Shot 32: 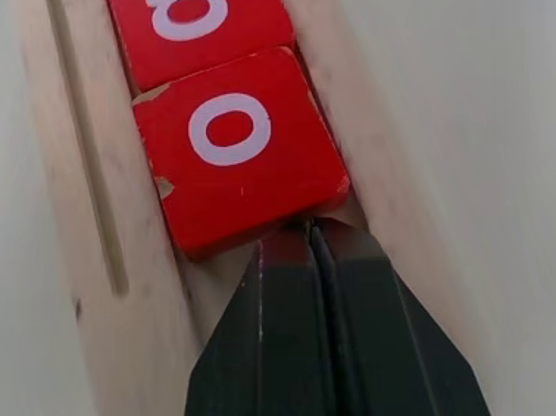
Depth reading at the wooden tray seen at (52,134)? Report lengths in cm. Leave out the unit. 10.6
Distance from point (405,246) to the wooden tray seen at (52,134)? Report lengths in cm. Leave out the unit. 6.6
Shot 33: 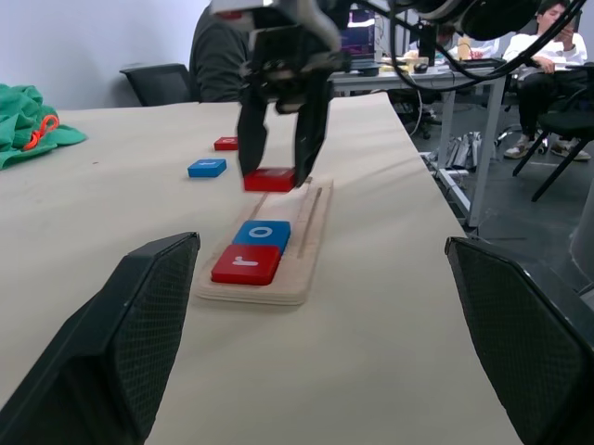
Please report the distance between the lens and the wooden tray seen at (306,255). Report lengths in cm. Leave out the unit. 20.1
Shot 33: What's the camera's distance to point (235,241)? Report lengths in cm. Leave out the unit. 21.0
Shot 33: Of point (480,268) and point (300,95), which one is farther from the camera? point (300,95)
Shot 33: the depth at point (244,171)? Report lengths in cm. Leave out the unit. 25.2
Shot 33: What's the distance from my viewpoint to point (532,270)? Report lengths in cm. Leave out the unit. 6.9
